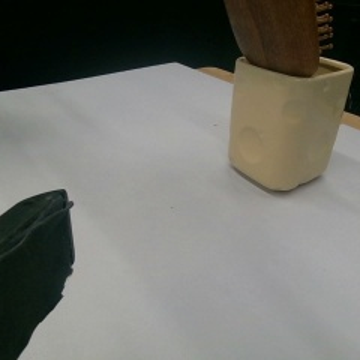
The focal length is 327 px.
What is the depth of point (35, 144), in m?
0.377
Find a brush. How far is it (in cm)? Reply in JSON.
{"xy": [281, 33], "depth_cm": 23.3}
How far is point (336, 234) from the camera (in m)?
0.263
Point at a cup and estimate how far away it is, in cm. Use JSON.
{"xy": [285, 123], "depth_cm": 26.4}
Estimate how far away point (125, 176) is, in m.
0.329
